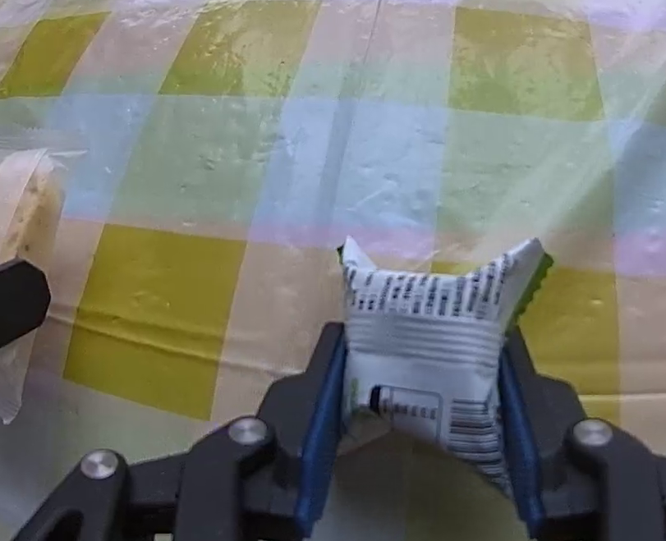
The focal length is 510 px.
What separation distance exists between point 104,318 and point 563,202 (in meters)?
0.149

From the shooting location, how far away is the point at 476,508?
0.116 metres

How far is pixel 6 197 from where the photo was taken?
121mm

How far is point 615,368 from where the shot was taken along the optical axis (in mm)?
122

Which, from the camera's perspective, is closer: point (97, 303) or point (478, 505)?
point (478, 505)

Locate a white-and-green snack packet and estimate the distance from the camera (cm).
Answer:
(426, 348), 9.3 cm

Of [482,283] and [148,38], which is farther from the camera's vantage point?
[148,38]

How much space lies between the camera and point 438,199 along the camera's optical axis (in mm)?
148

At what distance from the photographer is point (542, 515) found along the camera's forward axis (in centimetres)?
6.5

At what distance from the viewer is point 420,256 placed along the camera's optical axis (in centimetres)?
14.3

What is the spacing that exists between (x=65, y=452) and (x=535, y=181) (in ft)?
0.565

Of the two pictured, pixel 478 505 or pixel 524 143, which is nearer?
pixel 478 505

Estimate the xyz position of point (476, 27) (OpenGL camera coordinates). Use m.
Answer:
(0.053, 0.094, -0.173)

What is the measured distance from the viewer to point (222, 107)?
175mm

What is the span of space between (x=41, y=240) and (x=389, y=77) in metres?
0.128

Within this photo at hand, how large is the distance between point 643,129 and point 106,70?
219 millimetres

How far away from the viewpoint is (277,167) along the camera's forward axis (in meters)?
0.161

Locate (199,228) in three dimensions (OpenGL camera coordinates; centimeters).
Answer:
(-4.3, 1.2, -15.8)
